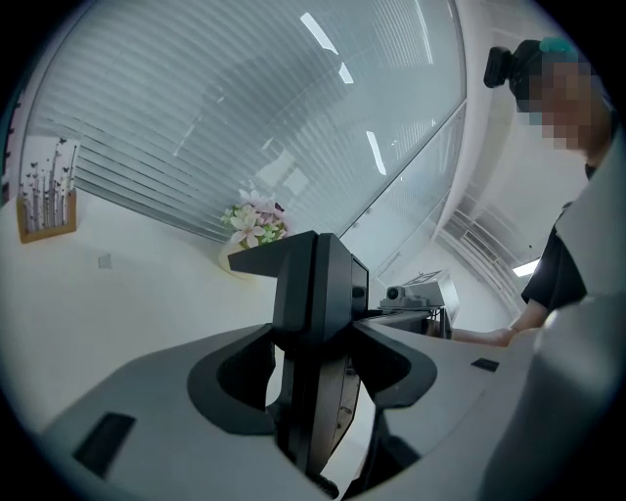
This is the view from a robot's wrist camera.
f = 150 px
The range from the camera to point 279,208 is thirty-four centimetres.
Comparing point 182,307 and point 247,129, the smaller distance from the camera belongs to point 182,307.
The camera depth at point 189,162 is twenty-four centimetres.
From the viewpoint of this photo, point 279,160 is thirty-five centimetres away.
